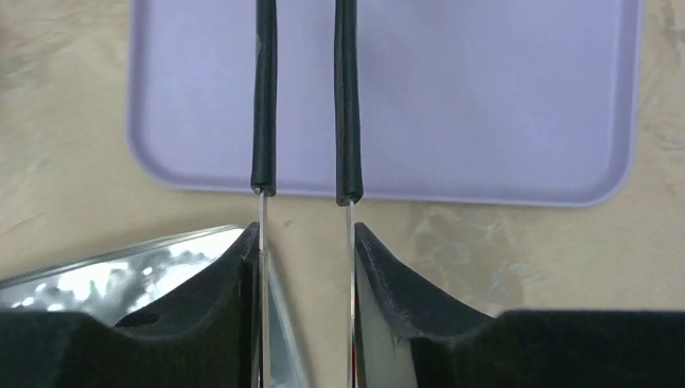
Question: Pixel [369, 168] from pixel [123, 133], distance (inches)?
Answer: 5.9 inches

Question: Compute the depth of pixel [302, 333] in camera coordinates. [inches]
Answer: 11.3 inches

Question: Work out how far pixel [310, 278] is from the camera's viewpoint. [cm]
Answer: 28.8 centimetres

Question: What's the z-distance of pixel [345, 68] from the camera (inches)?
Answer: 4.9 inches

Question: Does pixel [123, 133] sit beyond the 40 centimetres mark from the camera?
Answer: No

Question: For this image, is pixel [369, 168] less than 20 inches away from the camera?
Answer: Yes

